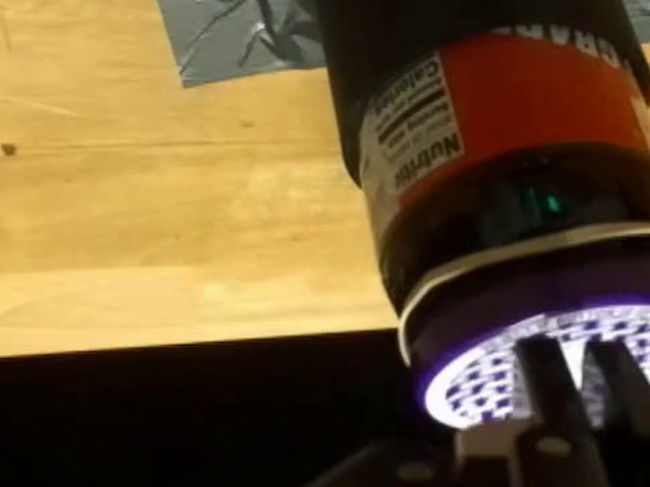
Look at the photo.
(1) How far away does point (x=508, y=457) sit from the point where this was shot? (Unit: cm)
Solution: around 12 cm
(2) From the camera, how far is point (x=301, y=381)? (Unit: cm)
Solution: around 56 cm
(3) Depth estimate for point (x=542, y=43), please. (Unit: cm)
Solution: around 21 cm
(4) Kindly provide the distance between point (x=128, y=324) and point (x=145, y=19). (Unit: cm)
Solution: around 18 cm
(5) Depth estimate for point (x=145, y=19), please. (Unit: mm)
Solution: around 288 mm
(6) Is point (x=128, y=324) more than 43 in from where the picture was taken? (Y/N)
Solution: N
